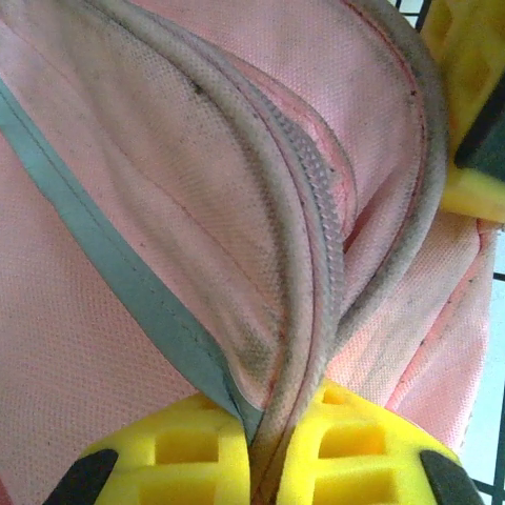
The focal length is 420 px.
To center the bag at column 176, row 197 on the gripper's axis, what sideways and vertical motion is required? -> Left 1.5cm / up 4.7cm
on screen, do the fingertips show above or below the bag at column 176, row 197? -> Below
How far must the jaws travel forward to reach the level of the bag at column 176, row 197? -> 0.8cm
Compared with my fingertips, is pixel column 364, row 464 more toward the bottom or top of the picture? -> Bottom
